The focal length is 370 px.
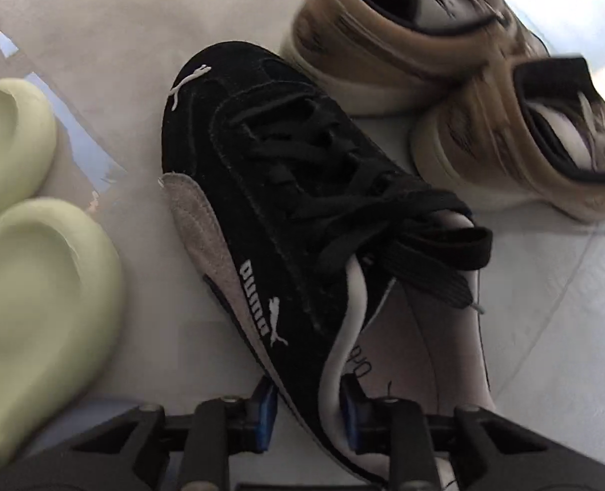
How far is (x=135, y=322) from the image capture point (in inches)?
6.70

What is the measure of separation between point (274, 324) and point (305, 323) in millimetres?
13

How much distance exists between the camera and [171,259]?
181 mm

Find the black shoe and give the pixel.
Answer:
[283,206]

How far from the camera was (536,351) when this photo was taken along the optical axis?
0.731 ft

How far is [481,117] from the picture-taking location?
0.157 m

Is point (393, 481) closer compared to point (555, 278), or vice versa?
point (393, 481)

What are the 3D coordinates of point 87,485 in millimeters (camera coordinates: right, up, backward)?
(-41, -43, -50)

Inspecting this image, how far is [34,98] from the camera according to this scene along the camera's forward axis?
0.543 feet

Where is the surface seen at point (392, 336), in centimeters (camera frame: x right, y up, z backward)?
(3.4, -3.4, -13.6)

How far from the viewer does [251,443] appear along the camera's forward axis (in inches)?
3.59

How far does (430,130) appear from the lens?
190 mm

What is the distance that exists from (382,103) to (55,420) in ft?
0.769

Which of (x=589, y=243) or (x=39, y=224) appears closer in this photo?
(x=39, y=224)

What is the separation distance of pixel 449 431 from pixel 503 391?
16.5 cm

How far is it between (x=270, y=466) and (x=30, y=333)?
136 mm

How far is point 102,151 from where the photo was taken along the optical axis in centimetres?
18.4
